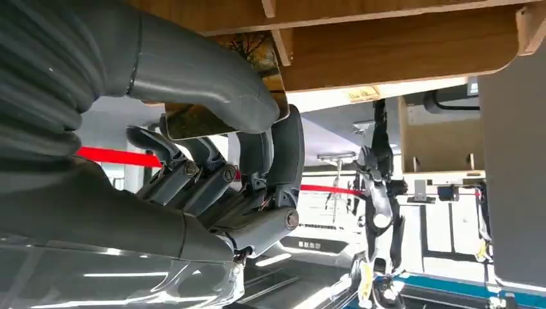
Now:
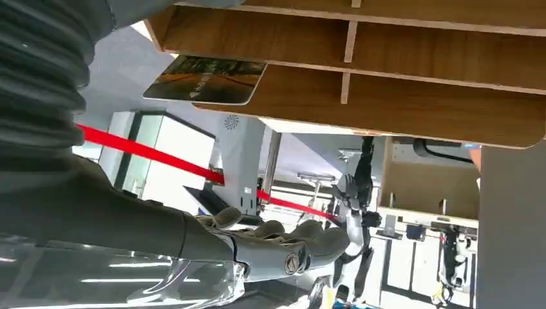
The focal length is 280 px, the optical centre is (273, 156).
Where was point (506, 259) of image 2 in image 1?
[516, 203]
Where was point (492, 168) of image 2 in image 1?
[489, 107]
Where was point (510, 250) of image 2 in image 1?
[520, 192]
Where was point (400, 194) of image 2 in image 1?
[423, 157]
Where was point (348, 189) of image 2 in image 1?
[367, 161]
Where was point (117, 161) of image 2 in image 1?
[140, 177]
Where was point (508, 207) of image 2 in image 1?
[511, 146]
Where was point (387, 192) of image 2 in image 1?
[410, 158]
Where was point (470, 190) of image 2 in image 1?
hidden
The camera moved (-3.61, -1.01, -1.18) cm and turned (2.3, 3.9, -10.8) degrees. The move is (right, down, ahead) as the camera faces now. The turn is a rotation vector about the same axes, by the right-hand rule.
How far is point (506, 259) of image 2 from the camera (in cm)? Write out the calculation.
In image 1: (516, 203)
Lens distortion: small
With the camera's turn undone = (516, 203) rotated by (-2.3, -3.9, 10.8) degrees = (473, 253)
Shift in x = 473 - 506 = -33 px
Pixels from centre = 473 - 273 = 200 px
Depth = (focal length * move right - pixels from centre * move ahead) / shift = (280 * (-3.61) - 200 * (-1.18)) / (-33) = (-1010.8 - (-236)) / (-33) = -774.8 / (-33) = 23.5 cm
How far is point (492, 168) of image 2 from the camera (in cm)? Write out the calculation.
In image 1: (489, 107)
Lens distortion: small
With the camera's turn undone = (489, 107) rotated by (-2.3, -3.9, 10.8) degrees = (463, 158)
Shift in x = 463 - 492 = -29 px
Pixels from centre = 463 - 273 = 190 px
Depth = (focal length * move right - pixels from centre * move ahead) / shift = (280 * (-3.61) - 190 * (-1.18)) / (-29) = (-1010.8 - (-224.2)) / (-29) = -786.6 / (-29) = 27.1 cm
